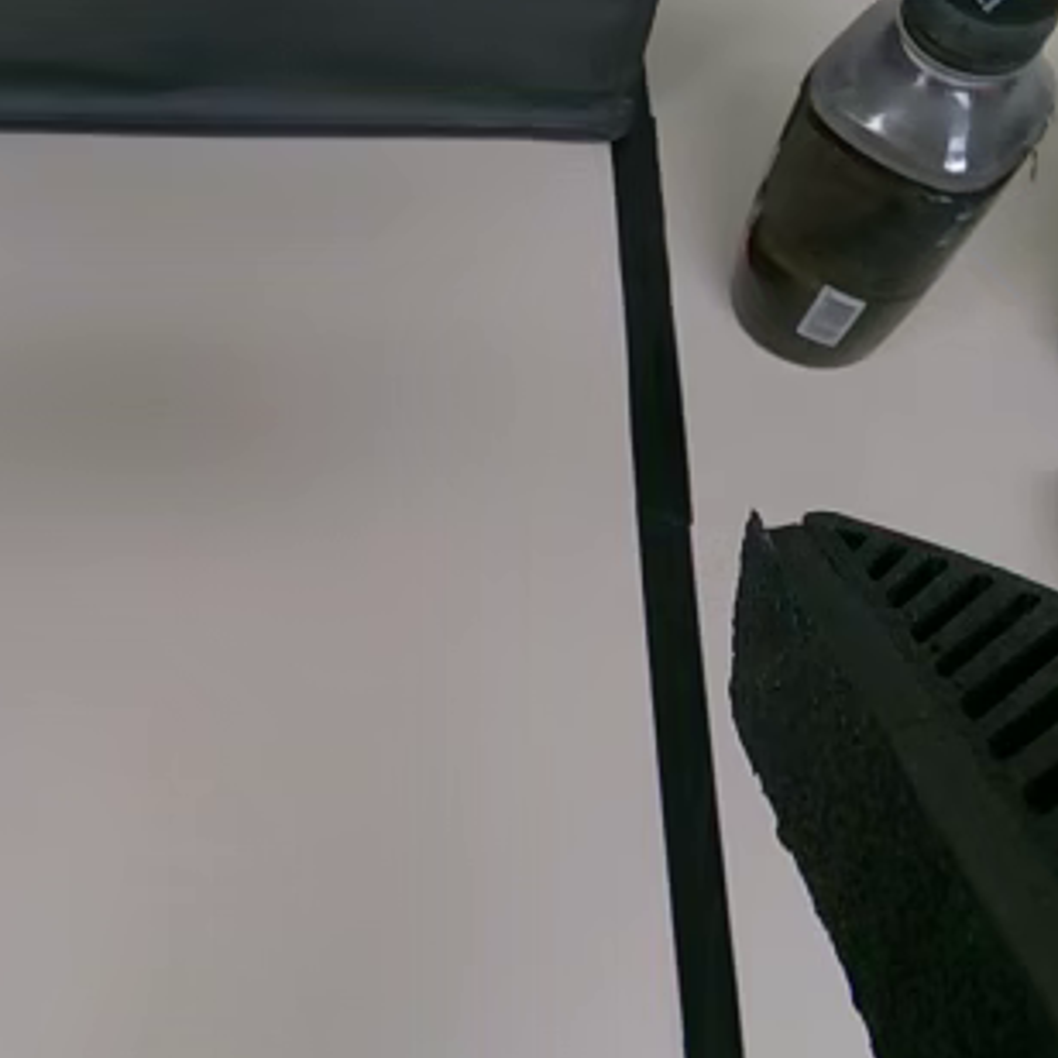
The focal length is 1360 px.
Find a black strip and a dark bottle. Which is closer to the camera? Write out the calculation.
Black strip: pixel (647, 279), depth: about 51.8 cm
Dark bottle: pixel (922, 111), depth: about 38.9 cm
Compare the depths: 38.9 < 51.8
Answer: dark bottle
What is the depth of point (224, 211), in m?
0.531
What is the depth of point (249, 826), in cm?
43.0
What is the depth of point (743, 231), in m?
0.528
